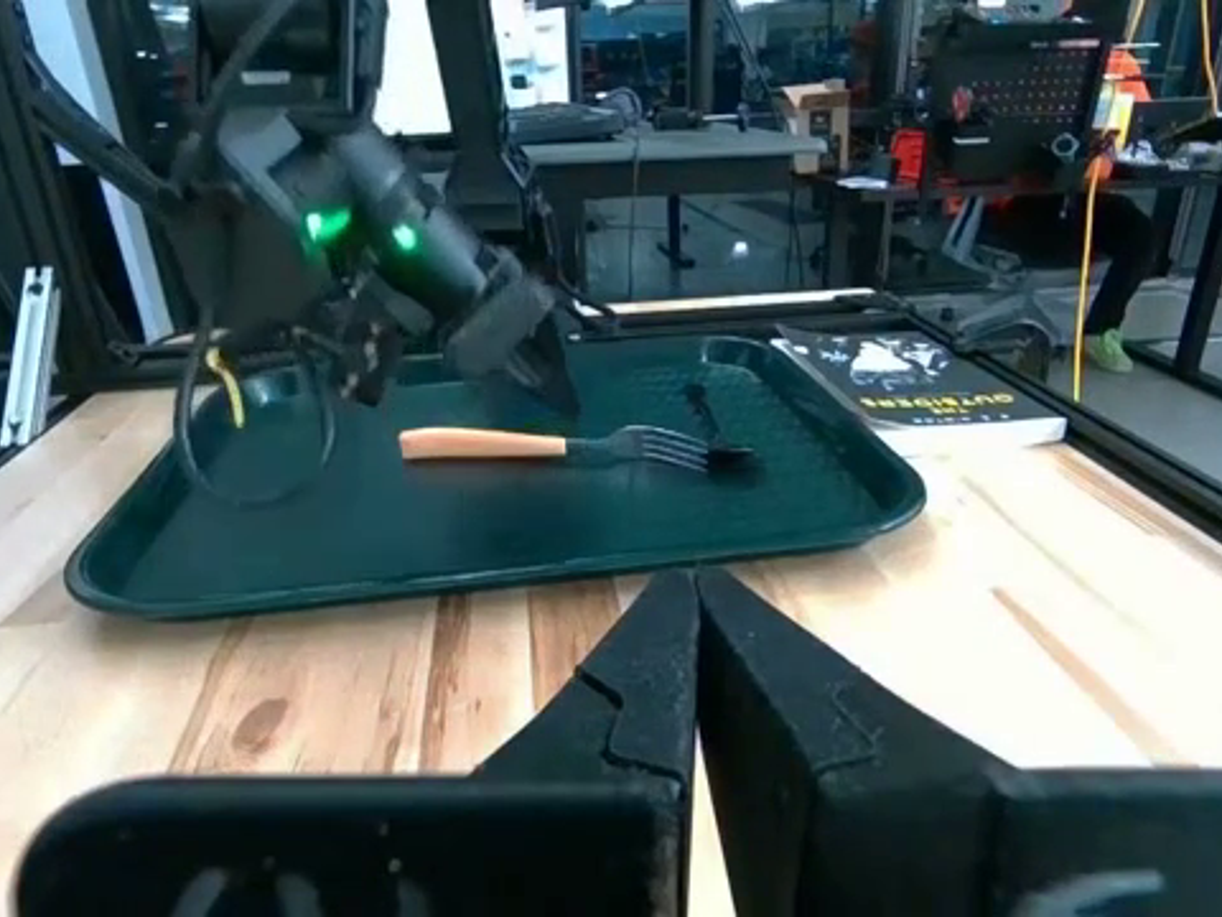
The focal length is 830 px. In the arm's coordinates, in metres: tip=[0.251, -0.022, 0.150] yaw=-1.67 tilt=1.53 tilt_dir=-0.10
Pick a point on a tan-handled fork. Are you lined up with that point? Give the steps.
Tan-handled fork: at (518, 447)
Going straight down, the gripper lands: below the image
Offset right in the image ≈ -0.081 m
Offset up in the image ≈ 0.411 m
Image right, in the arm's axes = (cos(yaw), sin(yaw)) = (cos(-1.67), sin(-1.67)) = (-0.099, -0.995)
Image up, in the arm's axes = (-sin(yaw), cos(yaw)) = (0.995, -0.099)
Move = offset right × image right + offset up × image up = -0.081 × (-0.099, -0.995) + 0.411 × (0.995, -0.099) = (0.417, 0.040) m
Target = tip + move = (0.251, -0.022) + (0.417, 0.040) = (0.668, 0.018) m
Length of the move = √(0.417² + 0.040²) = 0.419 m
Lined up (within 0.02 m)? 0.419 ≥ 0.02, so no
